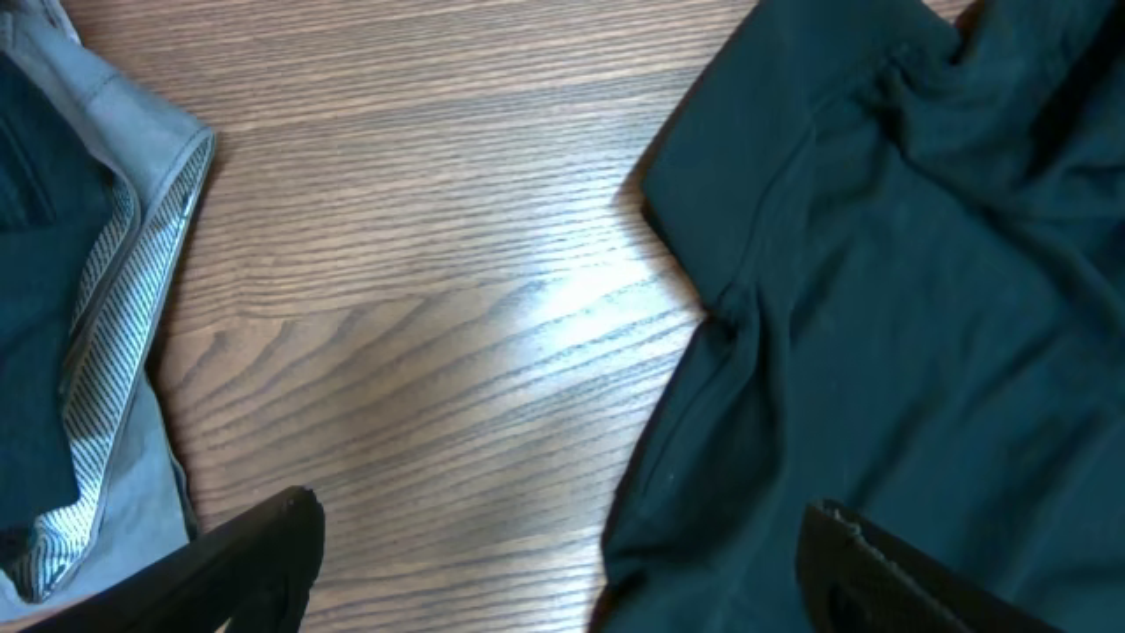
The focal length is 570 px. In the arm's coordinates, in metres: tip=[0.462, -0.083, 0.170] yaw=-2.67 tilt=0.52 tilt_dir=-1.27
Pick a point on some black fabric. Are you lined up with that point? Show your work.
Black fabric: at (57, 210)
Spot straight below the gripper: (526, 407)
Gap right in the picture ≈ -0.149 m
Gap up in the picture ≈ 0.069 m
Picture right, in the arm's axes = (cos(yaw), sin(yaw)) = (cos(-2.67), sin(-2.67)) = (-0.891, -0.454)
Picture up, in the arm's axes = (-sin(yaw), cos(yaw)) = (0.454, -0.891)
Move = gap right × picture right + gap up × picture up = -0.149 × (-0.891, -0.454) + 0.069 × (0.454, -0.891) = (0.164, 0.006) m
Goal = tip + move = (0.462, -0.083) + (0.164, 0.006) = (0.626, -0.077) m
Distance to move = √(0.164² + 0.006²) = 0.164 m
Lined up (within 0.02 m)? 0.164 ≥ 0.02, so no
